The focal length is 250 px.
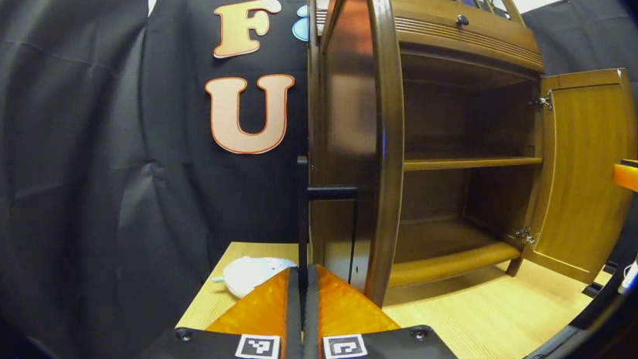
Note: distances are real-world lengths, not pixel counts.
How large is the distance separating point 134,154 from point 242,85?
1.579 ft

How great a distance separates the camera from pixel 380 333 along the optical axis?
7.1 cm

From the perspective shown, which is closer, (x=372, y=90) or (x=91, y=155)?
(x=372, y=90)

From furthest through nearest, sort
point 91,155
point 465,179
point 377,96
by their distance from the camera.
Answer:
point 465,179 → point 91,155 → point 377,96

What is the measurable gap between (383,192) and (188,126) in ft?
2.94

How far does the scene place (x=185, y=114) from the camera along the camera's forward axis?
80.7 centimetres

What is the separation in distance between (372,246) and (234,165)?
0.80 m

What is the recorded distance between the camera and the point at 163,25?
0.69m

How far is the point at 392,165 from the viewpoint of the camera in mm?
129

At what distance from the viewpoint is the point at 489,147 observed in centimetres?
61.3

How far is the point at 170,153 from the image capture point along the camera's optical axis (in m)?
0.80

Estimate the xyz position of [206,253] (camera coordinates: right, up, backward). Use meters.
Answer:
(-0.461, -0.367, -0.919)

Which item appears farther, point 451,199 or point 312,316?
point 451,199

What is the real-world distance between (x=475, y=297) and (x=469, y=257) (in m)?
0.12

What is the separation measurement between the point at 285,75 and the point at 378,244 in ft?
2.67

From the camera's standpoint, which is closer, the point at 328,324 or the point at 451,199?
the point at 328,324

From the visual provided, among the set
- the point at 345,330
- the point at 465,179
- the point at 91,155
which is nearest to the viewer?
the point at 345,330

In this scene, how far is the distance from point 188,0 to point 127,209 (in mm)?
1030

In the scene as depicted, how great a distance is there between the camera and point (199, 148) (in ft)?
2.74

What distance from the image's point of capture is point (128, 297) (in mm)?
563

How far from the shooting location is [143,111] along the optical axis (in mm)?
703

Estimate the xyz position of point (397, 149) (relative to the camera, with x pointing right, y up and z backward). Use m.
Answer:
(0.043, 0.018, -0.128)

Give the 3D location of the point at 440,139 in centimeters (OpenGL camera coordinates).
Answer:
(38.0, 13.2, -68.9)
